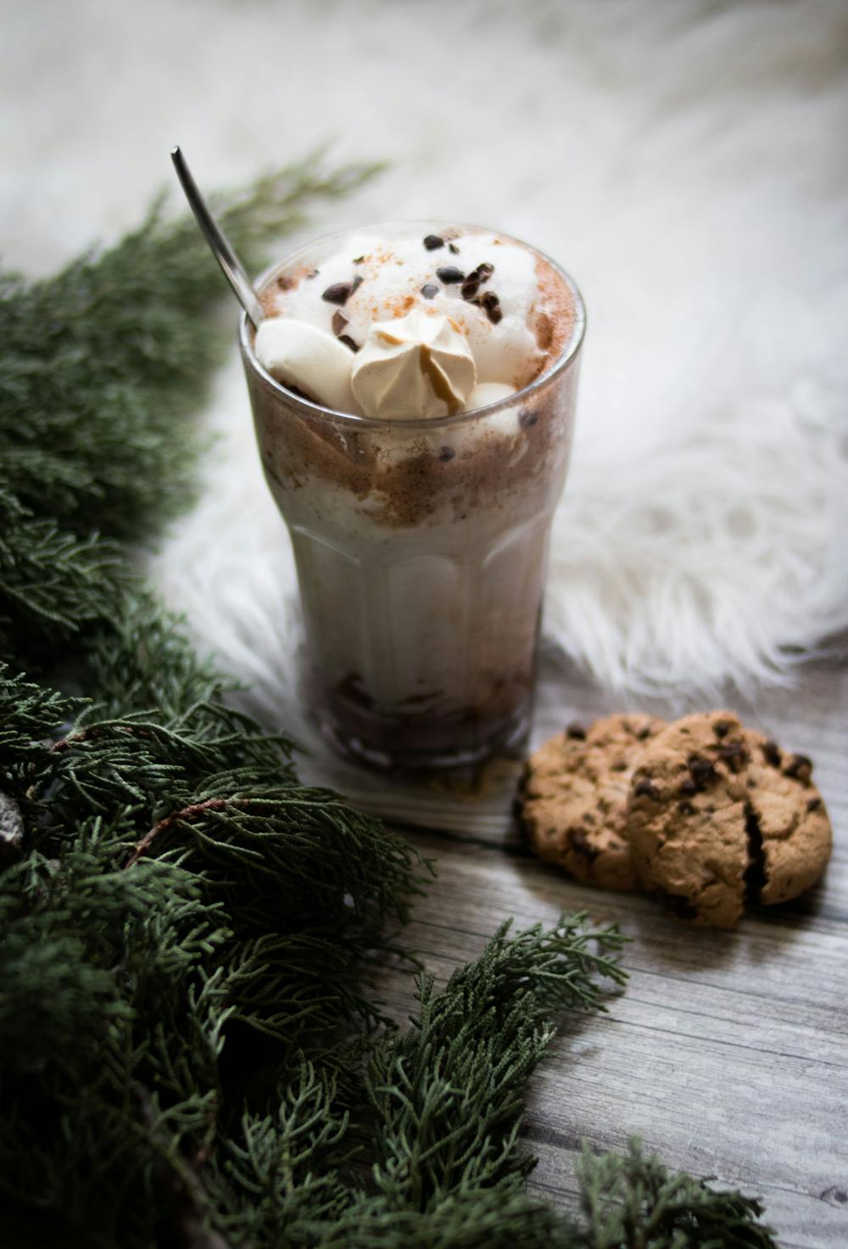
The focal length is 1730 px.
Prompt: Tell me the distance from the viewpoint to the metal spoon at (219, 241).
Response: 456 mm

Prompt: From where this photo was taken, how far away is the chocolate chip cookie at (724, 820)?
Response: 466 mm

Prompt: Quick one: depth of the spot at pixel (448, 761)?
Response: 529 mm

